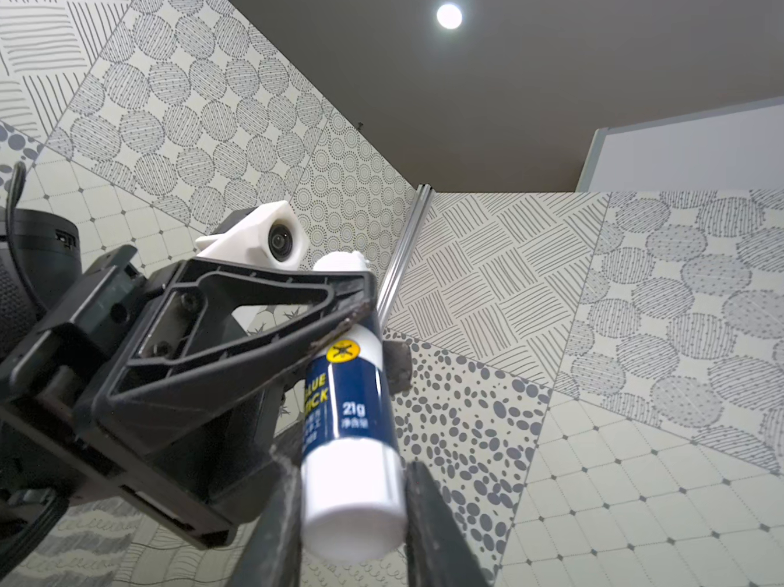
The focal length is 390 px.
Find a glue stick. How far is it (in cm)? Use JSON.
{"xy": [355, 521], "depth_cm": 8.0}
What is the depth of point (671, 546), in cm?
45.9
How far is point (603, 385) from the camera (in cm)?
57.1
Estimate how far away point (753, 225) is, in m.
0.523
